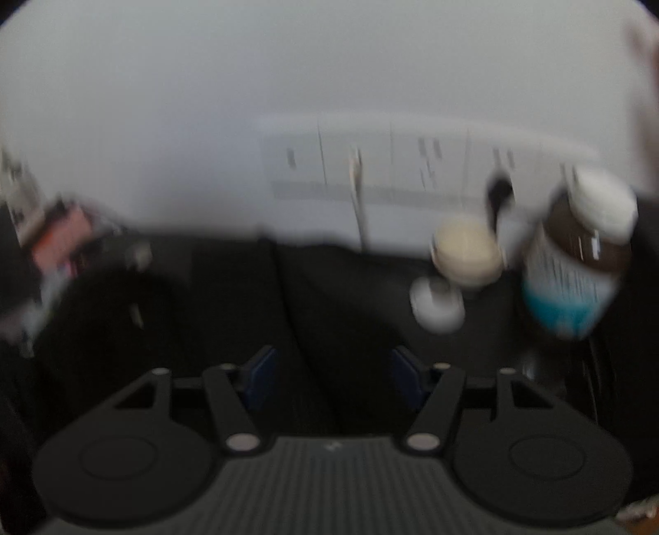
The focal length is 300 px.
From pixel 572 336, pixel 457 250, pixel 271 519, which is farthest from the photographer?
pixel 457 250

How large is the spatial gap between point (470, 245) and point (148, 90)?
462mm

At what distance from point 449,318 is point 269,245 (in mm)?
244

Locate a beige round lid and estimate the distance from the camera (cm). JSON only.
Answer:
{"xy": [468, 251], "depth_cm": 30.7}

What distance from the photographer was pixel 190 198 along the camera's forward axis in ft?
1.43

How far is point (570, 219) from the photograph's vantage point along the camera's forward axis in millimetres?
196

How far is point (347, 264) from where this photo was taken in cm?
37.1

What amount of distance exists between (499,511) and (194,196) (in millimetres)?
489

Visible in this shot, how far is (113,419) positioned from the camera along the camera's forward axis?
54 mm

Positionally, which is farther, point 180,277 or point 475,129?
point 180,277

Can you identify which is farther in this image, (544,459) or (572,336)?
(572,336)

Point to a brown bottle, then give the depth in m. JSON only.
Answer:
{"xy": [577, 264], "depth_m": 0.189}

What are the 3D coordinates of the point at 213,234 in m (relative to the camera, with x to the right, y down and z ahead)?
(-0.175, -0.065, 0.433)

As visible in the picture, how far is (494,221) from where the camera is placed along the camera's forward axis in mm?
313

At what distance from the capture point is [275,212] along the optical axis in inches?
15.86

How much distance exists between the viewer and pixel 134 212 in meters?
0.50

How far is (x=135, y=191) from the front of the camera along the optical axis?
462mm

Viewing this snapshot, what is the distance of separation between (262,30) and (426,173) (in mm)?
232

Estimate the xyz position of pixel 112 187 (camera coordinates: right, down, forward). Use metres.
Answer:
(-0.429, -0.178, 0.473)
